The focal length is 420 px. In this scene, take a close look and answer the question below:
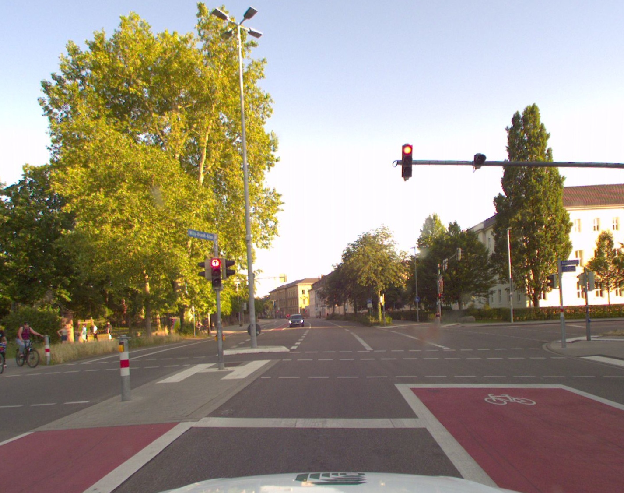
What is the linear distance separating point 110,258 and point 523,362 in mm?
27806

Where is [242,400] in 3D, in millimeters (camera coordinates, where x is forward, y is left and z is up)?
(7059, 1195, -2628)

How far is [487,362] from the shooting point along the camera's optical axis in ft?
40.4

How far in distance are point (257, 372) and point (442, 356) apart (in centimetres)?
673

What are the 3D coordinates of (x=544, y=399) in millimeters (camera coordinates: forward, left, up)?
(6862, -3993, -2570)

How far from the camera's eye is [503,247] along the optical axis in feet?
142

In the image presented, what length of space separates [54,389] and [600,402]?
11705 millimetres

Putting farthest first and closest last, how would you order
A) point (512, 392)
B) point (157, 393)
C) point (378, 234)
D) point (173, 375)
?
1. point (378, 234)
2. point (173, 375)
3. point (157, 393)
4. point (512, 392)

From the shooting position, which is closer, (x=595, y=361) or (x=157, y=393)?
(x=157, y=393)

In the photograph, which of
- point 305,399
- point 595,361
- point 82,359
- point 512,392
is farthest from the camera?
point 82,359

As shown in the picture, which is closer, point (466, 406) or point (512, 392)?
point (466, 406)

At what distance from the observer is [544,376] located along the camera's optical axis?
9434mm

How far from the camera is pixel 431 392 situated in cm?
754

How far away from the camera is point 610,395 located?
713 centimetres

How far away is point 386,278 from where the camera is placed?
4656 centimetres

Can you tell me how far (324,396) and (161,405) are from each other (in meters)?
2.87

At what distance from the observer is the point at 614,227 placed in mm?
53154

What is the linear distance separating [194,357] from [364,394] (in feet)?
36.8

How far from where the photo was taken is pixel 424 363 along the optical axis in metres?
12.1

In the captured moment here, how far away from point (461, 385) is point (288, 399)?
3.65m

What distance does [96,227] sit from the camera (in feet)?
93.6

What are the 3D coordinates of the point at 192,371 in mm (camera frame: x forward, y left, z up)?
(12088, 3475, -3587)

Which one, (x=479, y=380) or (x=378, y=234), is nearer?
(x=479, y=380)
